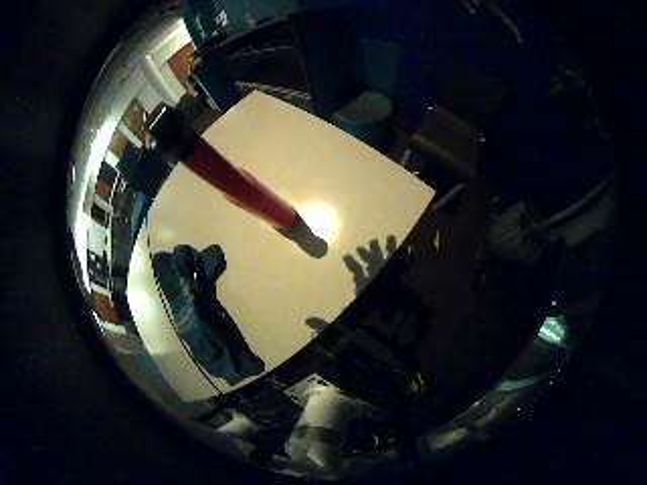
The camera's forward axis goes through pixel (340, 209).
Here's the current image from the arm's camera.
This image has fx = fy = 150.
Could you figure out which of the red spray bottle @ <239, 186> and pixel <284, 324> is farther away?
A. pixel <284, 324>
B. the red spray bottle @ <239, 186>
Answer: A
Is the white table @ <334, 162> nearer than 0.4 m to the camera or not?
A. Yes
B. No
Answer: A
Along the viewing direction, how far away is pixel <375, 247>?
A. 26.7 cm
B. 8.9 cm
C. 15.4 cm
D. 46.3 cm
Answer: A
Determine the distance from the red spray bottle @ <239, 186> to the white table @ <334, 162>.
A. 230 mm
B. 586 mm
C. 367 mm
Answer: A
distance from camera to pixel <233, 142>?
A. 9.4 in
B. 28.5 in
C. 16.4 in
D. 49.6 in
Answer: C
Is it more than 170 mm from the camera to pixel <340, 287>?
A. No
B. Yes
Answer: B
